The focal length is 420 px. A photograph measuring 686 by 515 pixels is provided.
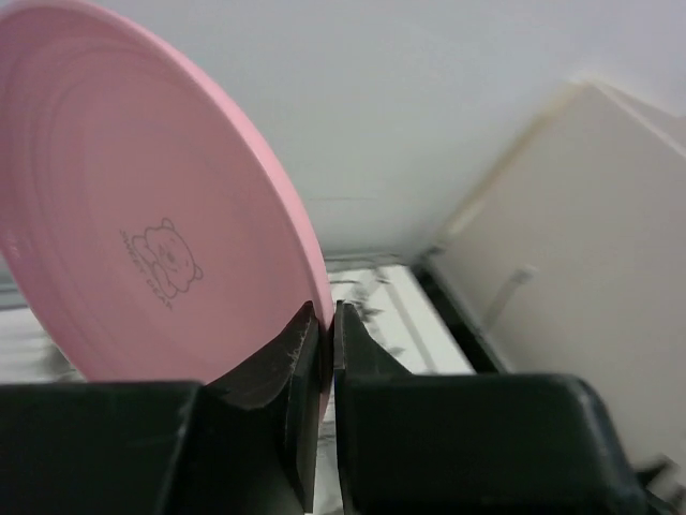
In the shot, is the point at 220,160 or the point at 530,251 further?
the point at 530,251

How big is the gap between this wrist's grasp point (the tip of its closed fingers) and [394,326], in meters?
0.782

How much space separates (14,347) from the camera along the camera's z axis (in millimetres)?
550

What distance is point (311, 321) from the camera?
0.120m

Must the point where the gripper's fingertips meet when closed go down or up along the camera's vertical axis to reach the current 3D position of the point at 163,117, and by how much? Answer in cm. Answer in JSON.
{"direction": "up", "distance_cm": 6.7}

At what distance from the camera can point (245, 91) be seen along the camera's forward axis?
57.9cm

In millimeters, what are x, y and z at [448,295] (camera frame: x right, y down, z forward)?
(297, 110, 1230)

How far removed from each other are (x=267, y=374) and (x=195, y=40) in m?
0.526

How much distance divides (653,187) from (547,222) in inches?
8.89

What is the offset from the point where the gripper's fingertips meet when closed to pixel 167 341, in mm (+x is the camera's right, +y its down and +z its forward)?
(-80, 22, 52)

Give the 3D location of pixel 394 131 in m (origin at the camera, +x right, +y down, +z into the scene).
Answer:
(0.090, -0.239, 0.792)

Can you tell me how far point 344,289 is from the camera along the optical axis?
91.6 cm

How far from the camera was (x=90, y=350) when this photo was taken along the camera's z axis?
215mm

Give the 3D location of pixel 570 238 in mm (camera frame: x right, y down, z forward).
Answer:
(515, -44, 961)

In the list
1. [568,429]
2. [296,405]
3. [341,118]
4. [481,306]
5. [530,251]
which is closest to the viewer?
[568,429]

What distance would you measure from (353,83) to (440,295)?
76.6 cm

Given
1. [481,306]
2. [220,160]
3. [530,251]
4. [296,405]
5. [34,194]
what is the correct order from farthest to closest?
[481,306]
[530,251]
[34,194]
[220,160]
[296,405]

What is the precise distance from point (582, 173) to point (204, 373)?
96.8cm

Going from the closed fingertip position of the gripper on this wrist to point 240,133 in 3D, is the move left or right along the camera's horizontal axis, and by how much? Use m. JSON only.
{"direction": "left", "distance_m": 0.023}

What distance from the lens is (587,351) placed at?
94.8 centimetres

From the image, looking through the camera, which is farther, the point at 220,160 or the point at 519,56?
the point at 519,56

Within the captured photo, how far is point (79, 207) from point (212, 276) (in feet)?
0.244

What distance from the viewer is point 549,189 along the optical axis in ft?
3.238

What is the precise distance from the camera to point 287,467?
6.5 cm

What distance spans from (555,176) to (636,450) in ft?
2.029

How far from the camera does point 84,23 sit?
0.419 feet

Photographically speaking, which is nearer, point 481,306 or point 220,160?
point 220,160
